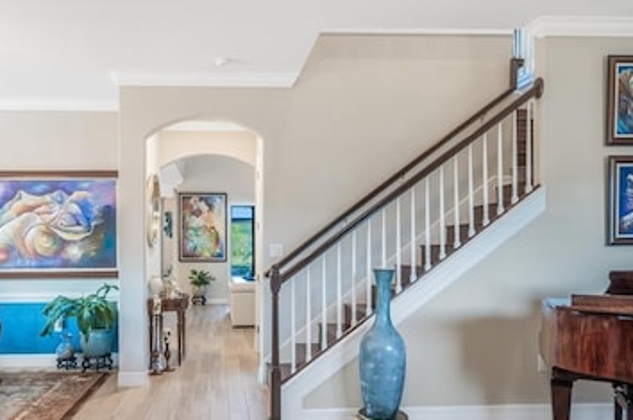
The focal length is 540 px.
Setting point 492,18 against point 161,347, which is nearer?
point 492,18

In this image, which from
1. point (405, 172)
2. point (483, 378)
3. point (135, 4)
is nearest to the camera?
point (135, 4)

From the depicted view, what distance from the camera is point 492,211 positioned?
470 centimetres

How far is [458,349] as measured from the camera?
4.25 metres

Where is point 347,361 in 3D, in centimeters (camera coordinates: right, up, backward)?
(22, -115, -404)

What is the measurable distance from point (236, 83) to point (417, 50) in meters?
1.68

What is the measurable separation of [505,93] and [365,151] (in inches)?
51.8

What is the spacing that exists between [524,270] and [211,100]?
2990 mm

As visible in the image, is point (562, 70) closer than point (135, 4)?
No

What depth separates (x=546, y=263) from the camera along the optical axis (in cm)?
441

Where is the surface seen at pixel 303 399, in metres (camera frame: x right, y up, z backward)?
(-0.11, -1.42, -3.96)

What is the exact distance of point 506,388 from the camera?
14.0 ft

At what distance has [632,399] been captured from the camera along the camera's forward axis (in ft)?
10.9

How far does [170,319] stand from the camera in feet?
22.9

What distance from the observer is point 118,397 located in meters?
4.41

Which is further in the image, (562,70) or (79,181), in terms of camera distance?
(79,181)

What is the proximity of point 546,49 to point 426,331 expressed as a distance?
2.34m

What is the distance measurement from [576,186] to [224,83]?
9.87 ft

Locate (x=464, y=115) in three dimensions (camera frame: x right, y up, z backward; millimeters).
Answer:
(1319, 843, -5407)

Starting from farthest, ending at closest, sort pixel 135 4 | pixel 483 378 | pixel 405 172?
pixel 405 172 > pixel 483 378 > pixel 135 4

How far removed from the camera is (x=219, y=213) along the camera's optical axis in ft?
40.2

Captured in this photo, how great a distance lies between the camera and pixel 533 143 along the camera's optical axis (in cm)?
465

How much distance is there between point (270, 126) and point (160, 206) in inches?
131
